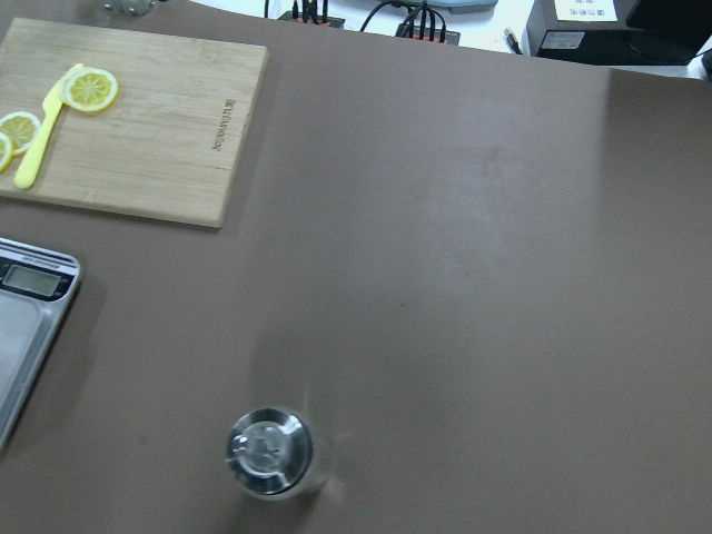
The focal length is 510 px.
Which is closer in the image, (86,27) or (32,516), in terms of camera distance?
(32,516)

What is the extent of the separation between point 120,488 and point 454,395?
317 millimetres

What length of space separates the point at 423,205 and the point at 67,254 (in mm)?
384

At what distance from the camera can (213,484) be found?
18.26 inches

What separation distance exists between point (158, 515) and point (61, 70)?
1.682ft

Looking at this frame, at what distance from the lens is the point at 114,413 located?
19.21 inches

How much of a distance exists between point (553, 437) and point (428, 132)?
34.6cm

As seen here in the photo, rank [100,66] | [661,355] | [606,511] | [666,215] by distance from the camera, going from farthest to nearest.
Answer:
[100,66] > [666,215] > [661,355] > [606,511]

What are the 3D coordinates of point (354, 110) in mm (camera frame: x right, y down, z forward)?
(-4, -182, 604)

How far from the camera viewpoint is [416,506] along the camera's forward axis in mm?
454

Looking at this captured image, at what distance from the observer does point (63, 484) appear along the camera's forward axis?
0.47m

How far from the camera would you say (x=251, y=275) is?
534 millimetres

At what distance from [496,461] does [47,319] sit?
1.454ft

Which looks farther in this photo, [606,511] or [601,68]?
[601,68]

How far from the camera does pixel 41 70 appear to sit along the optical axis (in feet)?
2.02

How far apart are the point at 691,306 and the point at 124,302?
0.57 metres

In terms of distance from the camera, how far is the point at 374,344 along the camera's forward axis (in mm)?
506

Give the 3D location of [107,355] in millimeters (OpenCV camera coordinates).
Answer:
(-247, 89, 508)

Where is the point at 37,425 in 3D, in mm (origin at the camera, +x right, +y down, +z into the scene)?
(-303, 152, 485)

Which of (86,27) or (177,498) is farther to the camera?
(86,27)

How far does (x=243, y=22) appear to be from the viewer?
0.65m

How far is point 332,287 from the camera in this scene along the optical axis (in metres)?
0.53

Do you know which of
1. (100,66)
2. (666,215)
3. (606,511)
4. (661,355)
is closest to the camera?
(606,511)
